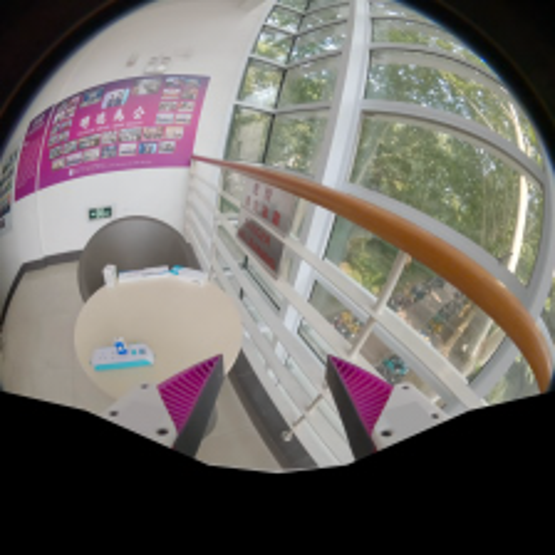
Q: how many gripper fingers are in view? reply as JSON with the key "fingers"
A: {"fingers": 2}
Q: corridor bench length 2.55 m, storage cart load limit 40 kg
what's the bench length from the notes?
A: 2.55 m
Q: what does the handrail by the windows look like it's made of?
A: It looks like it's made of wood.
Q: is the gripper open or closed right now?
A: open
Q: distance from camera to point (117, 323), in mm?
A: ~532 millimetres
